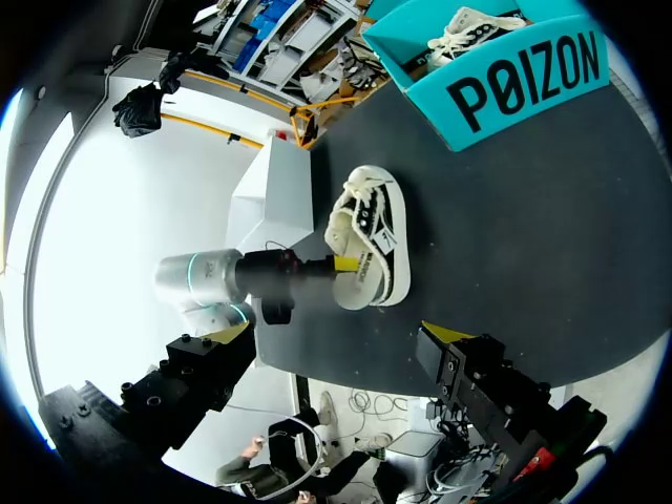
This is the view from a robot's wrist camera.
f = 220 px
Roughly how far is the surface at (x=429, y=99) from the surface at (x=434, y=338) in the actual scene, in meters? I get 0.262 meters.
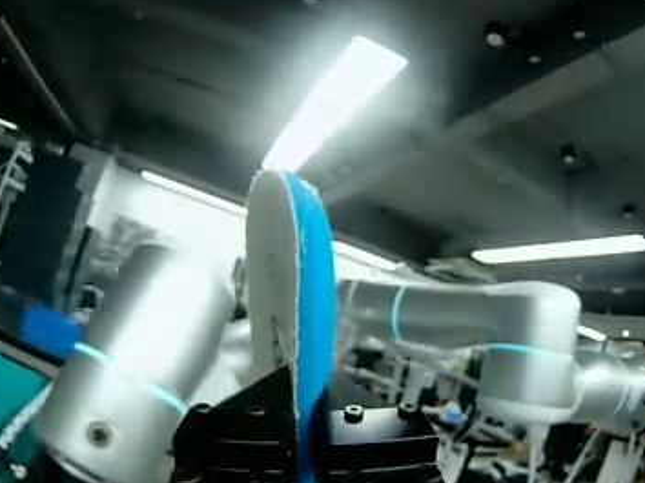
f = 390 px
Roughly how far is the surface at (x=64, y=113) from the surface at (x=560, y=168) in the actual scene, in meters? I get 5.528 meters.
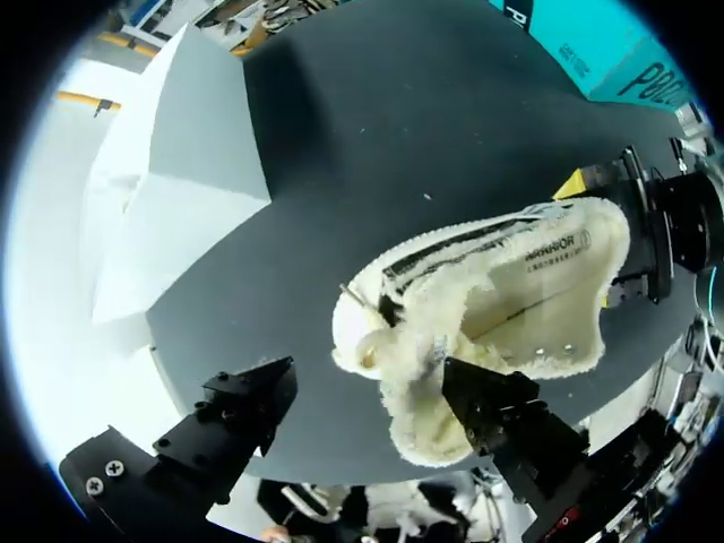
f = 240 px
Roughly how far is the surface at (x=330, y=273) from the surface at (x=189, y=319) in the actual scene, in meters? I get 0.227 meters.
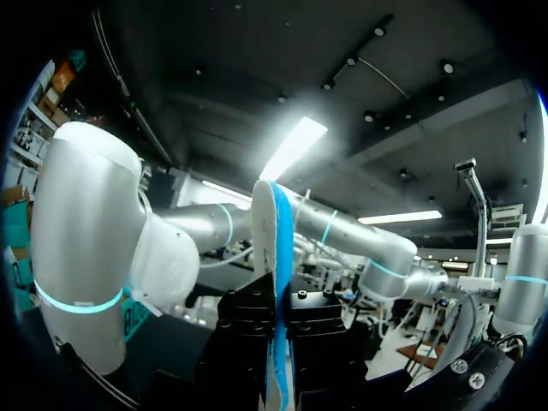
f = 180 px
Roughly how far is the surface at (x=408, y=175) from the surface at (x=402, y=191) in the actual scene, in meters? I get 0.570 meters.
